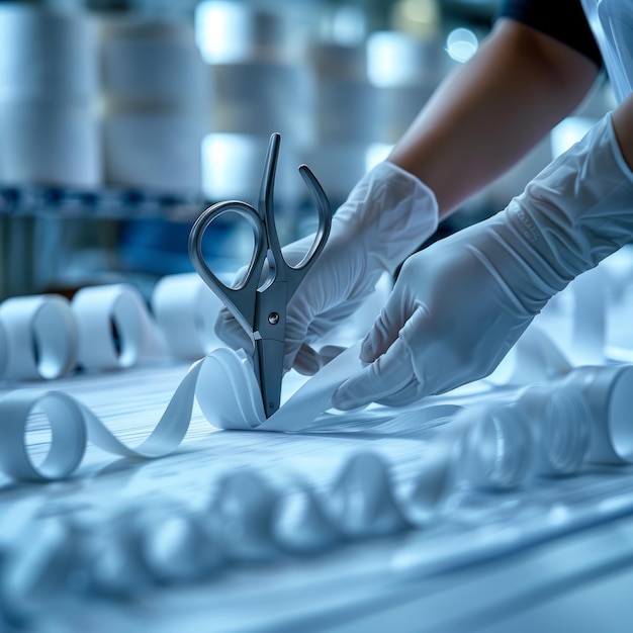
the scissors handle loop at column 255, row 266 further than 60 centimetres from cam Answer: Yes
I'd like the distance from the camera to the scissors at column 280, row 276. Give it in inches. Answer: 30.4 inches
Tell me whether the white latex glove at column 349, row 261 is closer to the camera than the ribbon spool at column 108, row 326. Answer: Yes
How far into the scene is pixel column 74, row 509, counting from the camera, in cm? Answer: 63.3 centimetres
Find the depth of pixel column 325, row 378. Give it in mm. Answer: 773 millimetres
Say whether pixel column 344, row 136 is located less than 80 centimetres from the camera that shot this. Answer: No
